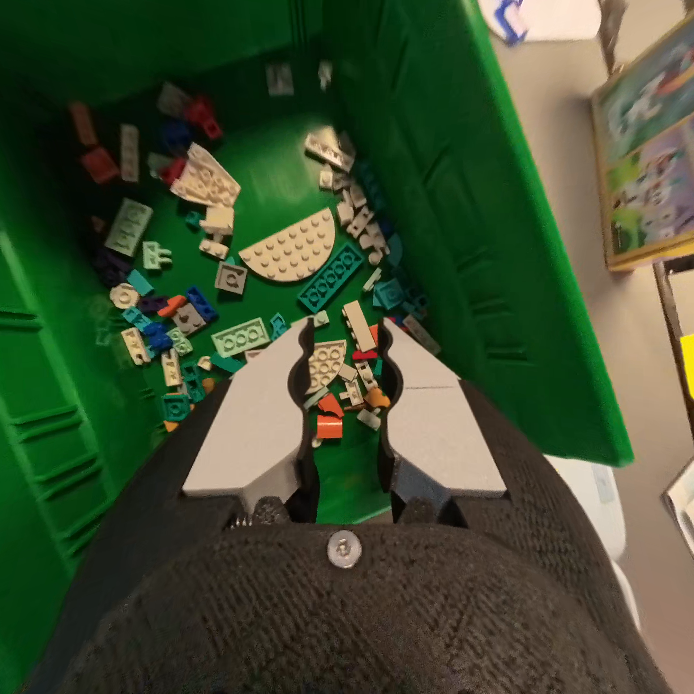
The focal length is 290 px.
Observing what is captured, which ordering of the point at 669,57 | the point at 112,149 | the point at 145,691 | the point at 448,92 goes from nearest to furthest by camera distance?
1. the point at 145,691
2. the point at 448,92
3. the point at 112,149
4. the point at 669,57

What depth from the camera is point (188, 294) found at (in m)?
0.177

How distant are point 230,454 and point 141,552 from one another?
0.075ft

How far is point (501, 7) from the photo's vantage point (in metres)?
0.283

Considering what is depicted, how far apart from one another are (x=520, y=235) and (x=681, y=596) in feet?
1.506

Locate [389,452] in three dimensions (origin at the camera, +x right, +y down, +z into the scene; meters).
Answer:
(0.010, 0.026, 0.072)

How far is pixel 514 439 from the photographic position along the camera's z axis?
74 millimetres

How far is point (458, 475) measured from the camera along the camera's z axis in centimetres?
6.6

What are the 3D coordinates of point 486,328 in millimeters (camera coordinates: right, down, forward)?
(68, -9, 142)

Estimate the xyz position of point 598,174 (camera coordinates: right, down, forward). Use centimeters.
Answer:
(26.7, -18.4, 31.0)

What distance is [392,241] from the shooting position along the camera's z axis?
18.9 centimetres

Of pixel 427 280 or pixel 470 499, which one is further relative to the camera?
pixel 427 280

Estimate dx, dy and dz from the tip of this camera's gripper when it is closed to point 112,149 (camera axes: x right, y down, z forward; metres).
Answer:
(-0.145, -0.109, 0.027)

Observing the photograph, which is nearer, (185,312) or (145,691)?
(145,691)

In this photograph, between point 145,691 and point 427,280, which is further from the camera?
point 427,280

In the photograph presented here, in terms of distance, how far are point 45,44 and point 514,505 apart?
272 mm

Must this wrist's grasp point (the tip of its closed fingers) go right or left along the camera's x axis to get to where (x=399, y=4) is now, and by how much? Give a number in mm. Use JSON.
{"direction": "right", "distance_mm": 21}

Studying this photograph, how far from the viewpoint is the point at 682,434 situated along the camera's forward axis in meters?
0.321

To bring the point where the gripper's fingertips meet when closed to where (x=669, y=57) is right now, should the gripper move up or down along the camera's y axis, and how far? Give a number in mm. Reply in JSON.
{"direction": "up", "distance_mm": 239}

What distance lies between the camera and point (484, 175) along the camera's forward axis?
10.9 centimetres

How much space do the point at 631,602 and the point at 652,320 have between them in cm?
27.7

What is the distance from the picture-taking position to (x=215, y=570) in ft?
0.156

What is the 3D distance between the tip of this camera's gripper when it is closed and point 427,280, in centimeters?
6.2

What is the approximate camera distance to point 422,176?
145mm

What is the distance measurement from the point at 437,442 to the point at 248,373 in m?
0.063

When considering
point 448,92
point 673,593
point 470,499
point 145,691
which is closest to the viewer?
point 145,691

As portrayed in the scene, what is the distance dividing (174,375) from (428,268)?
16.8 cm
